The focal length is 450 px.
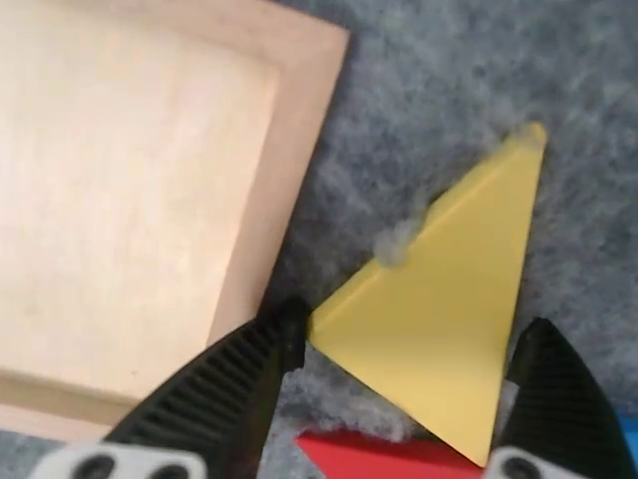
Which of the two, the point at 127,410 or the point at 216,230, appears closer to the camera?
the point at 216,230

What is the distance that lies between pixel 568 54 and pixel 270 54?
0.057 meters

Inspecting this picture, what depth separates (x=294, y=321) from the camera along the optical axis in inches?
4.21

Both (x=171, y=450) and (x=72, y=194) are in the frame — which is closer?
(x=171, y=450)

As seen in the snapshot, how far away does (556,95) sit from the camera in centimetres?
9.0

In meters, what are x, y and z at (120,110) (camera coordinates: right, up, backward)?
(-0.043, 0.027, -0.092)

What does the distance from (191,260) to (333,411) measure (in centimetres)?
5.9

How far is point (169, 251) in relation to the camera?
0.345 ft

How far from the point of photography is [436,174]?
0.098m

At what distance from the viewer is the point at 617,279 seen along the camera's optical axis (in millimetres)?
108

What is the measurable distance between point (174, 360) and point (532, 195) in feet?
0.315

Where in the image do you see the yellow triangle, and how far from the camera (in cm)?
(449,330), 10.8 cm

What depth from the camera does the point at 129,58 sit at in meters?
0.089

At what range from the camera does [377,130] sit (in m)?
0.094

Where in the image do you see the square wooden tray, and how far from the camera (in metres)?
[290, 170], 0.090 metres

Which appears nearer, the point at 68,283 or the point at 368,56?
the point at 368,56

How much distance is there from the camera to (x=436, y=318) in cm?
10.7

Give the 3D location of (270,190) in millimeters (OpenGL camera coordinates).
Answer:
(-12, 10, -92)
